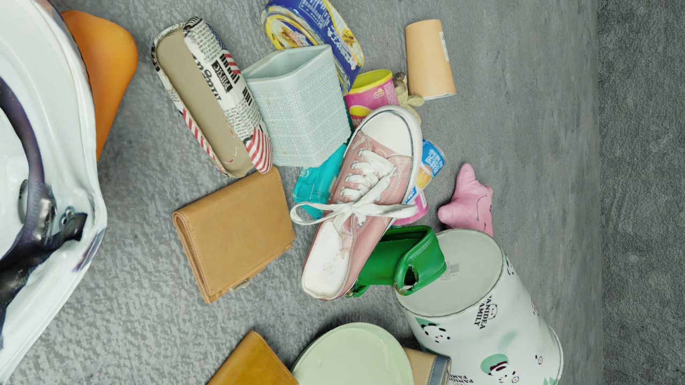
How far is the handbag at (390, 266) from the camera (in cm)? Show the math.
Opposite edges: (346, 296), (433, 230)
True size parallel to the image plane ~ 15.2 cm
Apparent size = sqrt((433 - 346)**2 + (296 - 230)**2) = 109 px
Focal length ~ 490 px
Distance = focal length * true size / apparent size = 490 * 15.2 / 109 = 68.3 cm
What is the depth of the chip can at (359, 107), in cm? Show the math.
Opposite edges: (364, 72), (424, 215)
True size parallel to the image plane ~ 21.7 cm
Apparent size = sqrt((424 - 364)**2 + (215 - 72)**2) = 155 px
Distance = focal length * true size / apparent size = 490 * 21.7 / 155 = 68.6 cm
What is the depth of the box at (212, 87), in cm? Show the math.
Opposite edges: (175, 24), (265, 173)
True size parallel to the image plane ~ 16.9 cm
Apparent size = sqrt((265 - 175)**2 + (173 - 24)**2) = 174 px
Distance = focal length * true size / apparent size = 490 * 16.9 / 174 = 47.6 cm
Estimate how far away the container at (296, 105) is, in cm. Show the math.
Opposite edges: (283, 49), (312, 167)
True size parallel to the image plane ~ 13.5 cm
Apparent size = sqrt((312 - 283)**2 + (167 - 49)**2) = 122 px
Distance = focal length * true size / apparent size = 490 * 13.5 / 122 = 54.2 cm
